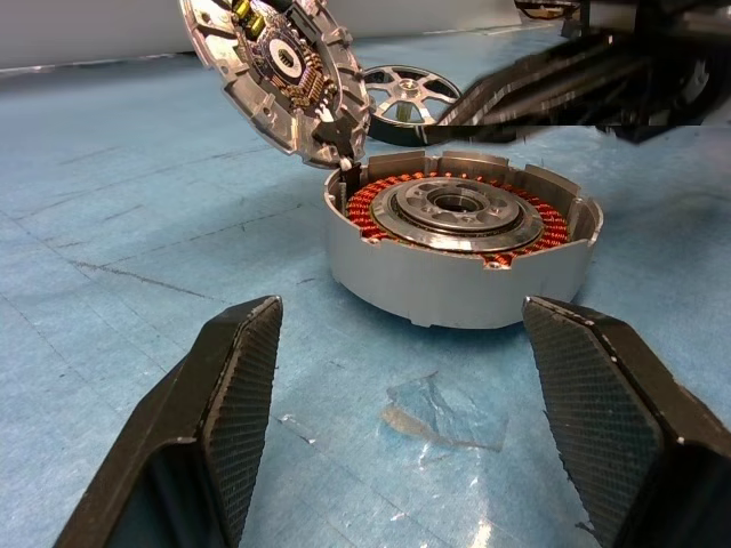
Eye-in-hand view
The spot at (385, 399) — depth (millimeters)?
122

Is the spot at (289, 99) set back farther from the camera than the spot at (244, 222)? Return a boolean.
false

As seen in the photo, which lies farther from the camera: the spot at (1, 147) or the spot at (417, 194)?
spot at (1, 147)

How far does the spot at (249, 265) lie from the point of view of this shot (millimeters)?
176

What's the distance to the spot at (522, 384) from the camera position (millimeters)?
128

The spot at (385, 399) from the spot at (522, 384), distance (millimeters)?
40

